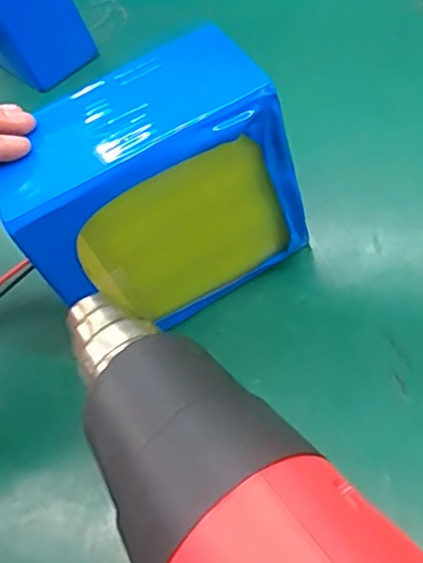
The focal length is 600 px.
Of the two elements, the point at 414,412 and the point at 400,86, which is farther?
the point at 400,86

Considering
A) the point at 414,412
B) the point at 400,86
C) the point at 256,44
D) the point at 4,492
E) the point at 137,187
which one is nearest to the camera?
the point at 137,187

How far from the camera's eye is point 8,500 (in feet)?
1.20

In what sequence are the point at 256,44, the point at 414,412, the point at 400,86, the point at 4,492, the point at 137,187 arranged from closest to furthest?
the point at 137,187 < the point at 414,412 < the point at 4,492 < the point at 400,86 < the point at 256,44

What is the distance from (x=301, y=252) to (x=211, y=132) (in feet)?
0.44

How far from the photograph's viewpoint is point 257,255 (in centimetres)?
37.6

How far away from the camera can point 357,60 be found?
1.554ft

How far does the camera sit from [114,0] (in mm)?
631

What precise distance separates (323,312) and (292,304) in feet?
0.07

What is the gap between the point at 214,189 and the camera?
12.50 inches

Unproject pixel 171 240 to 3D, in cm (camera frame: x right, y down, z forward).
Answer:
(-2.2, -2.4, 33.3)

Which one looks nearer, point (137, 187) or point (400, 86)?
point (137, 187)

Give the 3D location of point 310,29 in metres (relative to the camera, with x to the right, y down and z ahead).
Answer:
(0.088, -0.226, 0.503)

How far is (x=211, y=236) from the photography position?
34.6 centimetres

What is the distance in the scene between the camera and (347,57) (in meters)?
0.48

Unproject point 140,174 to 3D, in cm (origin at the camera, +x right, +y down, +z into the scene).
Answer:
(-3.4, -5.2, 28.8)

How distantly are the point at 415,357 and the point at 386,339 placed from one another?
0.062ft

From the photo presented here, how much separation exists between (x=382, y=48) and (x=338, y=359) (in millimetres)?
285

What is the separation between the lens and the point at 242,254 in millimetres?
370

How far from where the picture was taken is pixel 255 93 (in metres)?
0.29

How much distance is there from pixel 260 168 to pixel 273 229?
0.177 ft

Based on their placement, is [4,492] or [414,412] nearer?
[414,412]

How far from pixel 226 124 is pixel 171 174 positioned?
3.7cm
